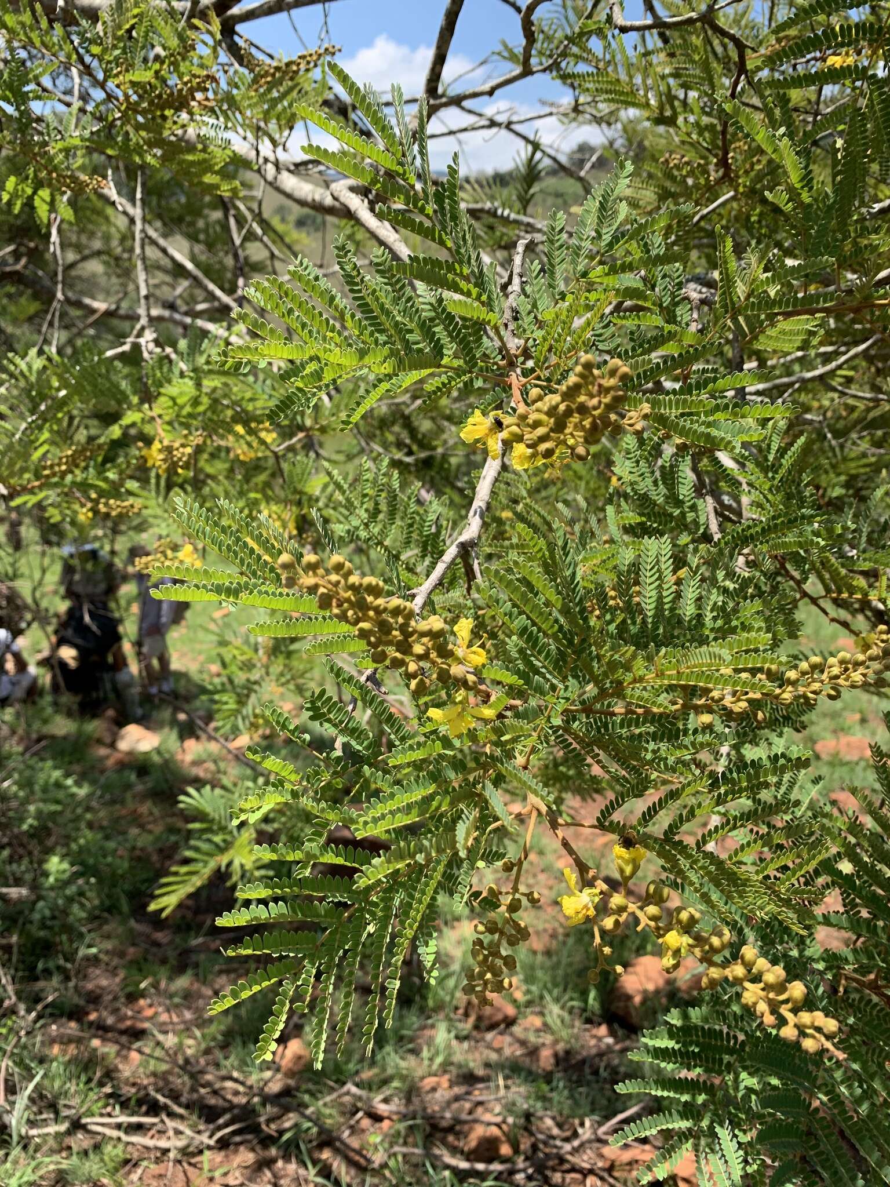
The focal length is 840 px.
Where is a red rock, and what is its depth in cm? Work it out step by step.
Position in the image: (650, 986)
Endpoints: (610, 1005), (699, 962)
Apparent size = √((699 − 610)² + (1005 − 962)²) = 99 px
Physical size ≈ 20.0 cm
Distance = focal length × physical size / apparent size = 840 × 20.0 / 99 = 169.7 cm
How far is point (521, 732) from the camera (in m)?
0.473
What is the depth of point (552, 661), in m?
0.501
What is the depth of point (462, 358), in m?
0.509
